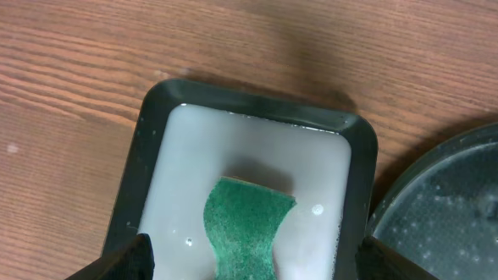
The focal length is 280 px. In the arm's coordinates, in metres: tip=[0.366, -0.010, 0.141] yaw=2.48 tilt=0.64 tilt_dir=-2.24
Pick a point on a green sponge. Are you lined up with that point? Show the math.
Green sponge: pixel (246, 237)
Spot straight below the gripper: (252, 224)
Gap right in the picture ≈ -0.004 m
Gap up in the picture ≈ -0.009 m
Picture right, in the arm's axes = (cos(yaw), sin(yaw)) = (cos(2.48), sin(2.48)) = (-0.789, 0.614)
Picture up, in the arm's axes = (-sin(yaw), cos(yaw)) = (-0.614, -0.789)
Move = gap right × picture right + gap up × picture up = -0.004 × (-0.789, 0.614) + (-0.009) × (-0.614, -0.789) = (0.009, 0.005) m
New position = tip + move = (0.366, -0.010) + (0.009, 0.005) = (0.375, -0.005) m
Length of the move = √(0.009² + 0.005²) = 0.010 m
Lined up (within 0.02 m)? 0.010 < 0.02, so yes
